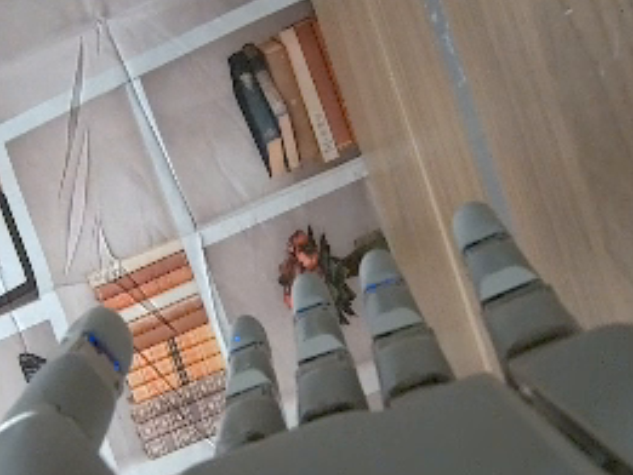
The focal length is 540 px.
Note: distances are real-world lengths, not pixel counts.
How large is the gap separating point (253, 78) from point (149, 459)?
0.365 m

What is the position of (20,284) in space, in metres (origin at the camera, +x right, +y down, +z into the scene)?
(-0.306, 0.044, 0.508)

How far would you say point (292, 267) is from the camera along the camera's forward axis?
0.536 meters

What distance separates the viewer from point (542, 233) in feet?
0.876

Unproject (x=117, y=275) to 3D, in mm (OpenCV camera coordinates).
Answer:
(-202, 35, 517)

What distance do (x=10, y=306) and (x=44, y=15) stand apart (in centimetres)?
27.9

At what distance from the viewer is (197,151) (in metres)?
0.532

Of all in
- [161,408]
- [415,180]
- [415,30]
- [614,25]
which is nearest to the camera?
[614,25]

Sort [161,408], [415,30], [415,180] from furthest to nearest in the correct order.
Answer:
[161,408] > [415,180] > [415,30]

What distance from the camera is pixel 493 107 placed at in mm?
271

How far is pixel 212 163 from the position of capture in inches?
20.96

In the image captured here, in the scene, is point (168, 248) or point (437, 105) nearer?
point (437, 105)

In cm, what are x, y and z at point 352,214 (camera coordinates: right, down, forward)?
(3.0, -2.0, 54.8)

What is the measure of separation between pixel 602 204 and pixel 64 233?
465 mm

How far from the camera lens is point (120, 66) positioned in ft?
1.736

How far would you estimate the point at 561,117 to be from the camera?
0.733 ft

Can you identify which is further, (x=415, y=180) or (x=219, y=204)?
(x=219, y=204)

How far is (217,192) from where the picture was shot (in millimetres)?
532

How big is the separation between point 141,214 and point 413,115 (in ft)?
0.924

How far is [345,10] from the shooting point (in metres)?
0.450

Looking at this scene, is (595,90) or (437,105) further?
(437,105)

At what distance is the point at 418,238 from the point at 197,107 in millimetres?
244

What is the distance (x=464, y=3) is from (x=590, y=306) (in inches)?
5.18
